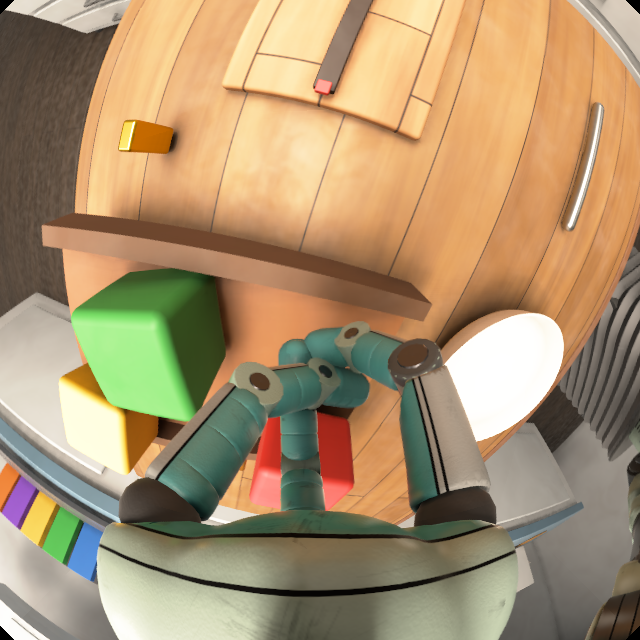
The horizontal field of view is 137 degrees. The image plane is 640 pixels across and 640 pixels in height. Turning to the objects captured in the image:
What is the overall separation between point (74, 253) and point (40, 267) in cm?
183.0

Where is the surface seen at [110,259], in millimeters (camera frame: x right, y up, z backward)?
(-161, 47, -158)

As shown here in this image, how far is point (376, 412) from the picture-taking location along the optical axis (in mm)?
314

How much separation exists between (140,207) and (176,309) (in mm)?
152

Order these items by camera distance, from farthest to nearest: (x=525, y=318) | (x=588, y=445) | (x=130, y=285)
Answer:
(x=588, y=445)
(x=525, y=318)
(x=130, y=285)

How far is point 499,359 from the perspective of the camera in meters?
0.26

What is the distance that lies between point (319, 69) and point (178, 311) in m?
0.19

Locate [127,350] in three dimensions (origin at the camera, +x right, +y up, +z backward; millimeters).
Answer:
(-105, -17, -118)

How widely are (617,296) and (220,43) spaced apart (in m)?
0.72

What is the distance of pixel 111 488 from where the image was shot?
0.57 m

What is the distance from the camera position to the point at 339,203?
19.9 centimetres

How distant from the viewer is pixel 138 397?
13.7 centimetres

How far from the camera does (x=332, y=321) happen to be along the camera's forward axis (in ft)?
0.71

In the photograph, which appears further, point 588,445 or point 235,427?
point 588,445

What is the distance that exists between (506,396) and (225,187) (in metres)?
0.39

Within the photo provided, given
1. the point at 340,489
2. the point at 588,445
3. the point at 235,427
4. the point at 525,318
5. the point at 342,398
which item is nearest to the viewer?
the point at 235,427

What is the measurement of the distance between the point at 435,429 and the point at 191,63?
0.947ft

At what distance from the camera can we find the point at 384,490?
1.421ft

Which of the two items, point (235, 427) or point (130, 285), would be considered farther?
point (130, 285)

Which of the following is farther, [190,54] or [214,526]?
[190,54]

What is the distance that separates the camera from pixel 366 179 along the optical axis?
0.19 meters

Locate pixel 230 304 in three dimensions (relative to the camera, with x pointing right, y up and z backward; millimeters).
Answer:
(-68, 12, -195)

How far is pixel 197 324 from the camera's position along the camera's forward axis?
15.2 centimetres
